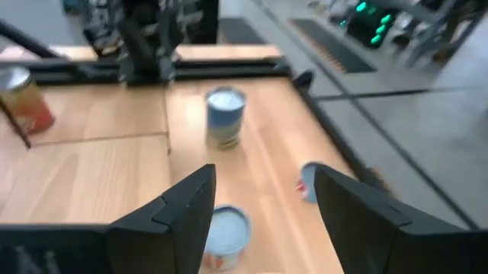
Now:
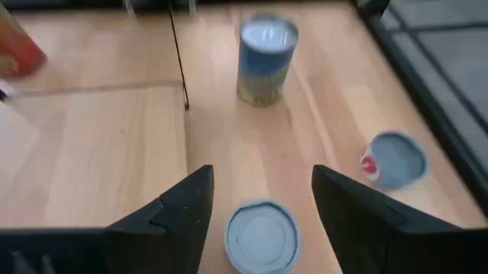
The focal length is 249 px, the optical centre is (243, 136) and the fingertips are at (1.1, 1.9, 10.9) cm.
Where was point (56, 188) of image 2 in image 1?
[74, 207]
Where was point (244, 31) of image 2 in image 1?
[209, 98]
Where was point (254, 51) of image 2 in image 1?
[217, 110]
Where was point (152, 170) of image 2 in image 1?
[145, 193]
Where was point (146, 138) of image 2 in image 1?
[140, 171]
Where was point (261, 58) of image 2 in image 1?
[222, 115]
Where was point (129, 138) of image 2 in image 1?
[127, 171]
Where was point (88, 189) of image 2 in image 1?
[98, 206]
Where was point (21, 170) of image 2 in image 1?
[45, 194]
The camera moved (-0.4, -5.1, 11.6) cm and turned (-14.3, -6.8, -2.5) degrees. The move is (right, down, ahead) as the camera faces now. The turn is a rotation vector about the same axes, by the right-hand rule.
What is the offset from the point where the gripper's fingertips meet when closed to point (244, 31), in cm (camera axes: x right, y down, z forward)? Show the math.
Match in image 1: (209, 98)
Lens distortion: small
Corrected for the turn = (209, 98) rotated by (14.3, 6.8, 2.5) degrees = (241, 30)
Parallax in x = 241 - 244 = -3 px, too small to triangulate
Depth by eye ≈ 28.4 cm
Right of the camera ≈ 0.2 cm
Down from the camera ≈ -12.1 cm
Offset = (right, down, depth) - fingertips = (0.2, -12.1, 28.4) - (1.1, 1.9, 10.9) = (-0.9, -14.0, 17.5) cm
Would the fingertips close on that exact spot? no
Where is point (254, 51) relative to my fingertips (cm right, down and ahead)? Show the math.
Match in image 1: (217, 110)
Lens distortion: small
Corrected for the turn = (217, 110) rotated by (14.3, 6.8, 2.5) degrees = (249, 44)
Parallax in y = 44 - 51 = -7 px, too small to triangulate
Depth by eye ≈ 27.4 cm
Right of the camera = (x - centre x) · depth / focal length = (254 - 243) · 27.4 / 249 = 1.2 cm
Down from the camera = (y - centre y) · depth / focal length = (51 - 136) · 27.4 / 249 = -9.4 cm
Offset = (right, down, depth) - fingertips = (1.2, -9.4, 27.4) - (1.1, 1.9, 10.9) = (0.1, -11.3, 16.5) cm
Would the fingertips close on that exact spot? no
